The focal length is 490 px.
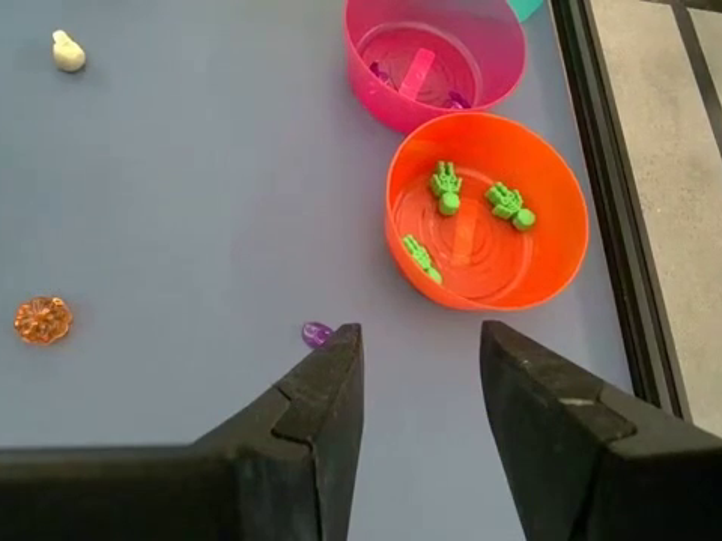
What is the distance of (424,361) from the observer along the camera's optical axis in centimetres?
27.5

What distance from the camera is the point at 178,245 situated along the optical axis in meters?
0.269

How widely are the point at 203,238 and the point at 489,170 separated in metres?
0.180

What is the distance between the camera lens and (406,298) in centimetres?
28.5

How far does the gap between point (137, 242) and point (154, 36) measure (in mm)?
139

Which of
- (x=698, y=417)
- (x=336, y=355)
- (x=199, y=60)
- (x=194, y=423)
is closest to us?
(x=336, y=355)

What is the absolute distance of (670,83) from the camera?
1.549 meters

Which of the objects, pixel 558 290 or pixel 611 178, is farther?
pixel 611 178

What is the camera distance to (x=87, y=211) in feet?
0.871

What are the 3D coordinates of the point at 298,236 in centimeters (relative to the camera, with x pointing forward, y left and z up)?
(28.4, 3.6, 2.0)

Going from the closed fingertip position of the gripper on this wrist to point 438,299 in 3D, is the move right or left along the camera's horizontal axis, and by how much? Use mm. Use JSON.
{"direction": "right", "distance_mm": 31}

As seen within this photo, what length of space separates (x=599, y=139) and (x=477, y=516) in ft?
0.851

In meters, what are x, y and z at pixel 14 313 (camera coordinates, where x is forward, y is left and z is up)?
(0.243, 0.171, -0.021)

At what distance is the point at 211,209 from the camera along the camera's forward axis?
0.916 feet

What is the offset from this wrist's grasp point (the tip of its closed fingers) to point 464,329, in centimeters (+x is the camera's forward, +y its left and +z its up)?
(17.7, -4.7, -1.7)

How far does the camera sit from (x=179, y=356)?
9.89 inches

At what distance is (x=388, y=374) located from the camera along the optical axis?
26.9 centimetres

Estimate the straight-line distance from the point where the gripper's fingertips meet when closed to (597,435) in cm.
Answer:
5.2

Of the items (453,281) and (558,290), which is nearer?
(558,290)

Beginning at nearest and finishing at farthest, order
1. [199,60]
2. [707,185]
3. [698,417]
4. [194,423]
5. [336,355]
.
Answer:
[336,355], [194,423], [199,60], [698,417], [707,185]

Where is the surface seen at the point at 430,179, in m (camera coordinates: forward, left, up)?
(0.304, -0.044, 0.057)

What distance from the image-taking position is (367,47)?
334 millimetres

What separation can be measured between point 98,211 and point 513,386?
0.254 metres

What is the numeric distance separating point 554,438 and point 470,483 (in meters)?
0.212

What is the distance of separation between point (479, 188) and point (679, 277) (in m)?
1.275

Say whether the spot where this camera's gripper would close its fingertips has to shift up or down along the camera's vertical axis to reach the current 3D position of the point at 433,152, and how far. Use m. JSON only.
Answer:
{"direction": "up", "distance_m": 0.089}

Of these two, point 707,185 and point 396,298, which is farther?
point 707,185
